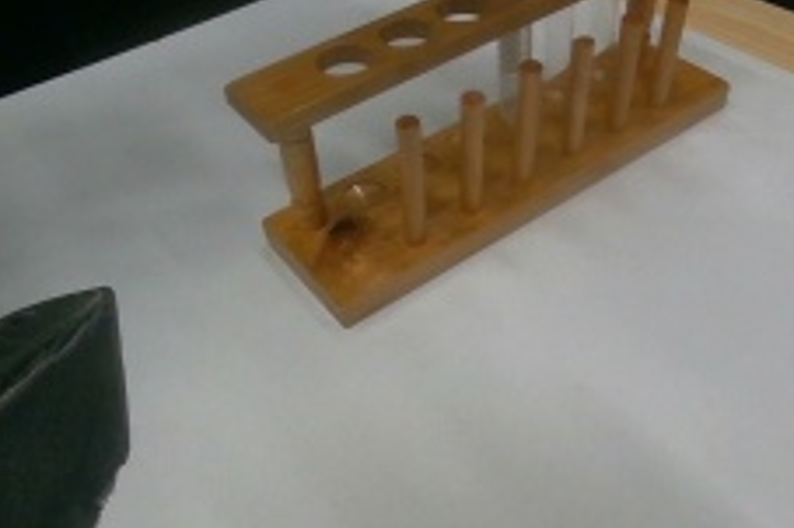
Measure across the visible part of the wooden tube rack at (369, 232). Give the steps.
True size ≈ 19.3 cm
Edges: (291, 202), (678, 40)
Size in pixels = √((678 − 291)² + (202 − 40)²) = 420 px
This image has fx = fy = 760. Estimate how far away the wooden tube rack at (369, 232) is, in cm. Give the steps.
Distance from the camera = focal length × true size / size in pixels = 760 × 19.3 / 420 = 34.9 cm
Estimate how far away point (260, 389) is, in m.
0.292
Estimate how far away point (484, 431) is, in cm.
27.3
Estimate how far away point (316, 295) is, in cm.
32.0
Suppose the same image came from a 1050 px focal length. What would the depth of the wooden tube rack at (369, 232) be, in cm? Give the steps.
Distance from the camera = focal length × true size / size in pixels = 1050 × 19.3 / 420 = 48.2 cm
